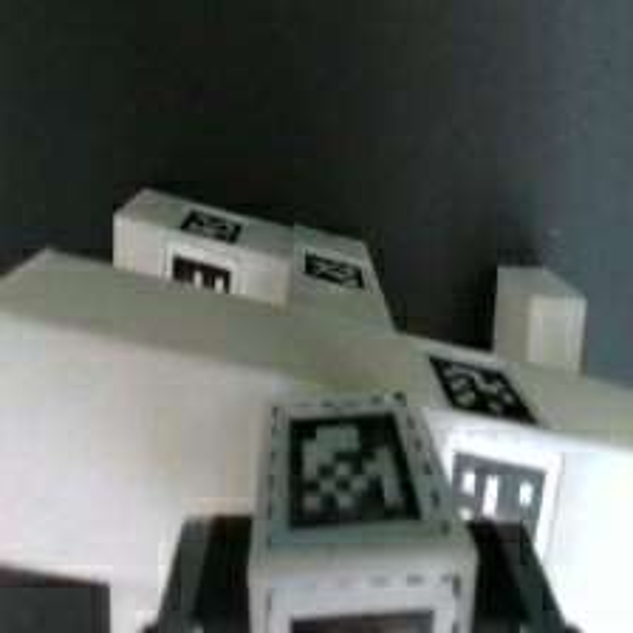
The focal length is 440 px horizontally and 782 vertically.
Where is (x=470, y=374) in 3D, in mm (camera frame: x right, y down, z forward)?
(35, 8, 103)

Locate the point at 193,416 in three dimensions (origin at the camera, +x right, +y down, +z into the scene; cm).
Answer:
(-2.7, 1.3, 9.6)

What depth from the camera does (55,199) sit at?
18.3 centimetres

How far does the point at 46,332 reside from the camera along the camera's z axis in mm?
93

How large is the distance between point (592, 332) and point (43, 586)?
25.8 centimetres

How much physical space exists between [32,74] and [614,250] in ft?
0.792

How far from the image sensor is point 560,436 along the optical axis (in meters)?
0.092

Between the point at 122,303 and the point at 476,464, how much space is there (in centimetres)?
8.2

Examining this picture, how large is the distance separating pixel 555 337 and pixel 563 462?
7.9 cm

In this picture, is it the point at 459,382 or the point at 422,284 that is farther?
the point at 422,284

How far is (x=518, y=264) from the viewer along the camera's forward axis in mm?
190

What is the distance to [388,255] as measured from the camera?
0.189 m

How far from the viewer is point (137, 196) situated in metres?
0.173

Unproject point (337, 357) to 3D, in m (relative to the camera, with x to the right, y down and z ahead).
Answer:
(0.004, 0.006, 0.098)

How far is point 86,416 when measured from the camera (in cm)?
9.6

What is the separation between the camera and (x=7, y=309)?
0.310 feet

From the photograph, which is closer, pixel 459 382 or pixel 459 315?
pixel 459 382

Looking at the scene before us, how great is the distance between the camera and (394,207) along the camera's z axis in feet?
0.610

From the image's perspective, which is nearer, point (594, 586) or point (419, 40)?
point (594, 586)
